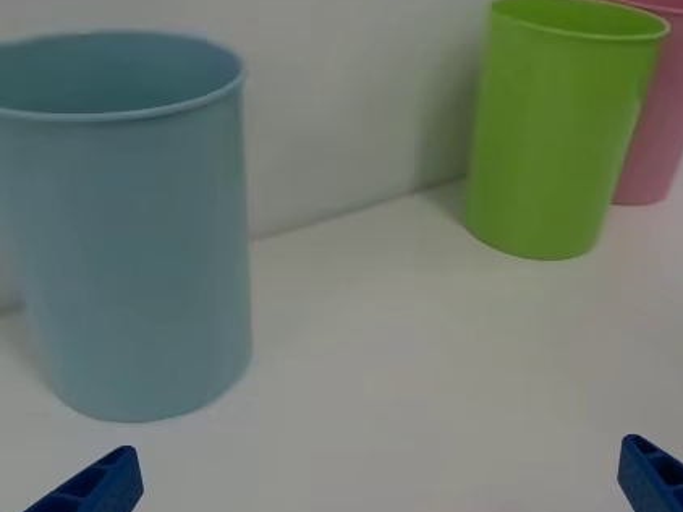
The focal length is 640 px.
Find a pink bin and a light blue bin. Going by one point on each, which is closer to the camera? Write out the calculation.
Pink bin: at (672, 109), depth ≈ 68.6 cm
Light blue bin: at (130, 243), depth ≈ 35.2 cm
Depths: 35.2 < 68.6
Closer to the camera: light blue bin
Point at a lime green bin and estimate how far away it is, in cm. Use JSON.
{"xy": [551, 132], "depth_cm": 57.0}
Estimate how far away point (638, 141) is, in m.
0.70
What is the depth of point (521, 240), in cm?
63.8
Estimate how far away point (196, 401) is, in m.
0.44
